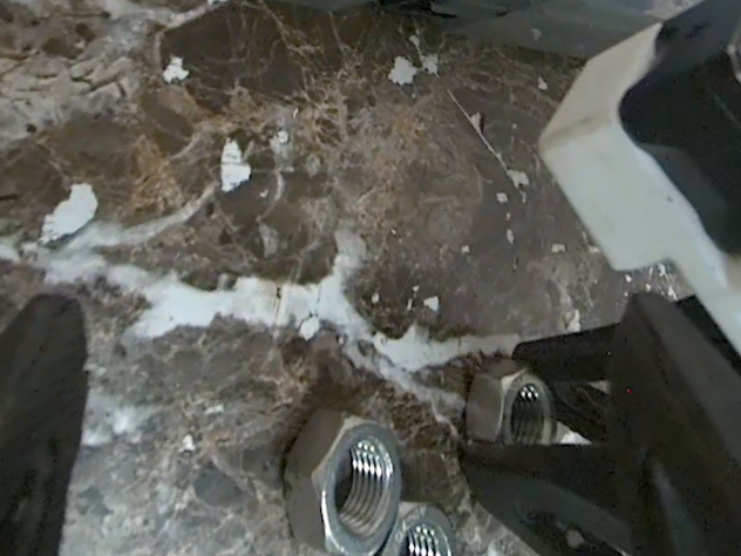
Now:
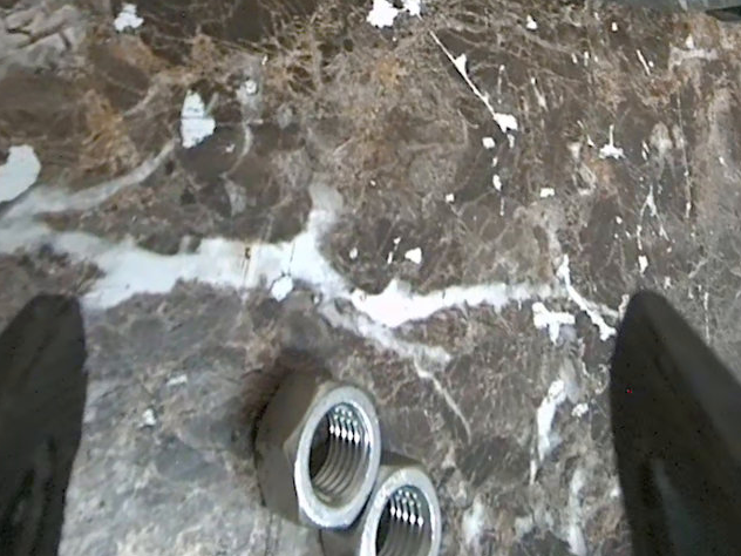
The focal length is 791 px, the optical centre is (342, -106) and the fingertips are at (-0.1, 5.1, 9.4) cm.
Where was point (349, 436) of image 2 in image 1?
[371, 471]
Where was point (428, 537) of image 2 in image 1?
out of view
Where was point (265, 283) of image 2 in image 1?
[294, 322]
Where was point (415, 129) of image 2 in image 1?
[433, 182]
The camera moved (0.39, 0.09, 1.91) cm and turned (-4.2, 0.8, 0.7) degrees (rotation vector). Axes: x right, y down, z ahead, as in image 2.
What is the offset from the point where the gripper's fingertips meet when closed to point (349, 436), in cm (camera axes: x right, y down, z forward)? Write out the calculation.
In image 1: (371, 471)
Lens distortion: small
Without the rotation = (371, 471) rotated by (4.2, -0.8, -0.7) degrees = (365, 386)
Shift in y = 386 - 436 = -50 px
Pixels from centre = 386 - (-106) = 492 px
Depth = (focal length · move down - pixels from centre · move ahead) / shift = (791 · 0.09 - 492 · 1.91) / (-50) = (71.19 - 939.72) / (-50) = -868.53 / (-50) = 17.4 cm
Right of the camera ≈ 0.2 cm
Down from the camera ≈ 11.2 cm
Offset = (right, down, depth) - fingertips = (0.2, 11.2, 17.4) - (-0.1, 5.1, 9.4) = (0.3, 6.1, 8.0) cm
Between the fingers? no
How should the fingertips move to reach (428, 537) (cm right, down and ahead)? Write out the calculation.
In image 1: out of view, so can't triangulate
Estimated depth ≈ 16.9 cm
Right of the camera ≈ 1.8 cm
Down from the camera ≈ 12.9 cm
Offset = (right, down, depth) - fingertips = (1.8, 12.9, 16.9) - (-0.1, 5.1, 9.4) = (1.9, 7.8, 7.5) cm
Between the fingers? no
